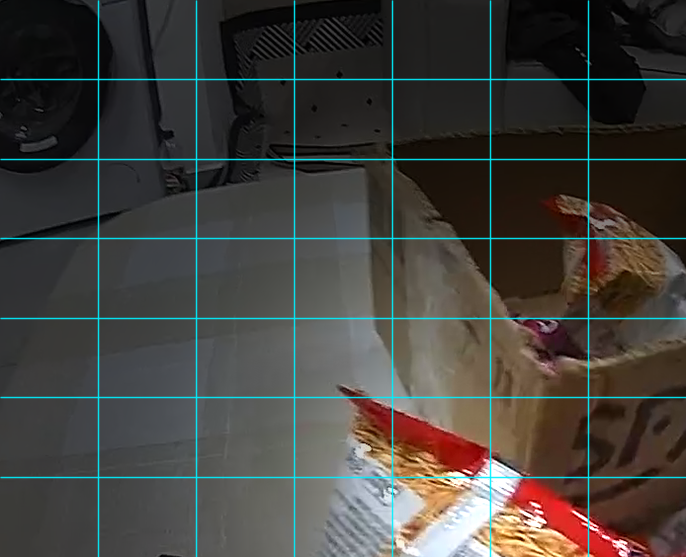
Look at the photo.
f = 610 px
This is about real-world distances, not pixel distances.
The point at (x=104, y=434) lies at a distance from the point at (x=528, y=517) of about 0.3 m.
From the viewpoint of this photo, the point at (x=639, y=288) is 0.3 m away.
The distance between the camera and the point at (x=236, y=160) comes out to 2.5 m.
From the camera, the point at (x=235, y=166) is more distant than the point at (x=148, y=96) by 0.4 m.
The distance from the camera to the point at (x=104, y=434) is 0.4 m.
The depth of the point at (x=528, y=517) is 0.2 m.
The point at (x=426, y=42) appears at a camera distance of 1.8 m.
